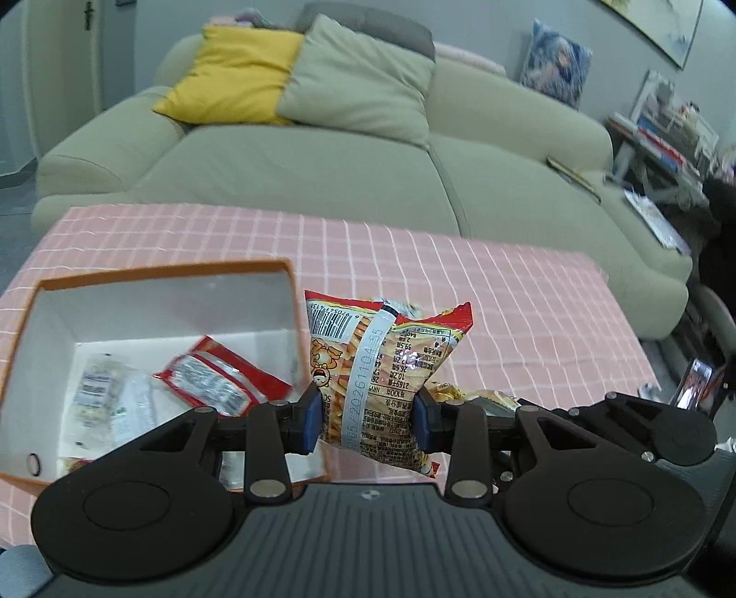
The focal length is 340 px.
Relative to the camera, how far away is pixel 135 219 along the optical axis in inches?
19.14

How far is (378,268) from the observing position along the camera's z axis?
0.517 metres

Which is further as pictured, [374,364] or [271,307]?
[271,307]

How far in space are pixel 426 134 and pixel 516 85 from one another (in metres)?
0.583

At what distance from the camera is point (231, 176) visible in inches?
24.64

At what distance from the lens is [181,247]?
1.515 feet

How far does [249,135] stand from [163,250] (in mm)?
461

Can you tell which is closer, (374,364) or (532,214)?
(374,364)

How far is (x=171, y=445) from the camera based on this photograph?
0.075 metres

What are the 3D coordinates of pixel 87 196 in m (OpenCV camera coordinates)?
(-0.620, -0.244, 0.532)

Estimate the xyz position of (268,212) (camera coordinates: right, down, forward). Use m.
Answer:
(-0.178, -0.167, 0.568)

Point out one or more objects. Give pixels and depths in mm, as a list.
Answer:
- green cushion [354,83]: 811 mm
- yellow cushion [230,74]: 761 mm
- red packet [221,380]: 301 mm
- orange box [166,274]: 289 mm
- green sofa [322,161]: 714 mm

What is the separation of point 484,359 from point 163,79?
51.45 inches

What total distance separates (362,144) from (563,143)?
0.933 m

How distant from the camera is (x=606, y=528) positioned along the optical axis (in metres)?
0.041

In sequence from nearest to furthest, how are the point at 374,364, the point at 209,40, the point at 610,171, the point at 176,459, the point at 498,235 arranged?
the point at 176,459 → the point at 374,364 → the point at 498,235 → the point at 209,40 → the point at 610,171

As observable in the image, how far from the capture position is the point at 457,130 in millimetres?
1086

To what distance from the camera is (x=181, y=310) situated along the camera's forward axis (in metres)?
0.329
